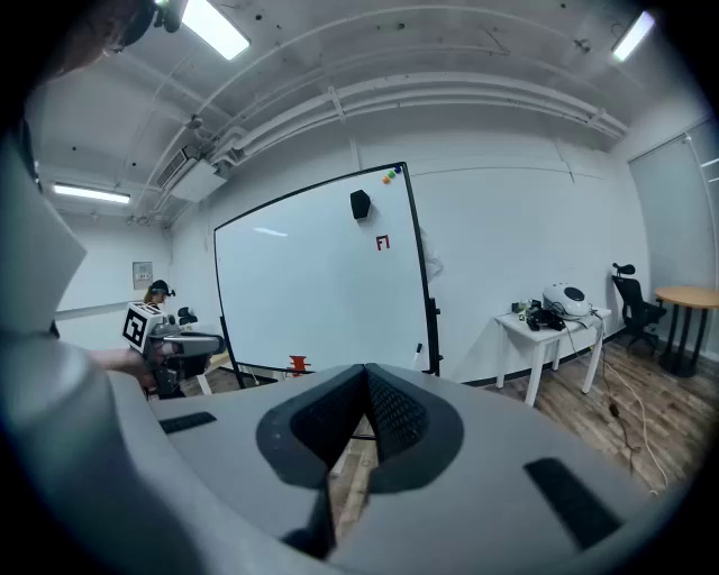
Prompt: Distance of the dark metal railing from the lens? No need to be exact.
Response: I don't see the dark metal railing anywhere in the frame.

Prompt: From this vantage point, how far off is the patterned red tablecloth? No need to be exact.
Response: No patterned red tablecloth in view, so I can't say.

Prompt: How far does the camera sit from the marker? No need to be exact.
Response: 65 centimeters

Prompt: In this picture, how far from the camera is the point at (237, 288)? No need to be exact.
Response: 88 centimeters

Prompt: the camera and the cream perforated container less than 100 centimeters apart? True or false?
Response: I can't answer that: there isn't a cream perforated container in the photo.

